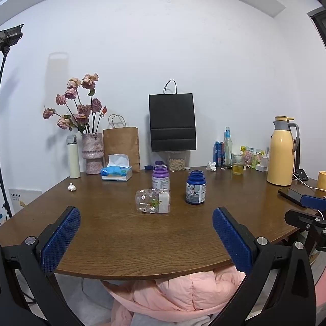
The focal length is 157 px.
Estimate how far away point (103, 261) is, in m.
0.23
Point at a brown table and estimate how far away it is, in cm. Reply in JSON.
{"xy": [121, 239], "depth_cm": 30.6}
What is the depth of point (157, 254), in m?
0.26
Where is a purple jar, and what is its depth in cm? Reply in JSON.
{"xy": [160, 177], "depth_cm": 53.8}
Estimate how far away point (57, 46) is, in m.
0.80
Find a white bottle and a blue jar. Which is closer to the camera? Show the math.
White bottle: pixel (73, 160), depth ≈ 77.7 cm
Blue jar: pixel (195, 187), depth ≈ 44.5 cm
Comparison: 44.5 < 77.7
Closer: blue jar
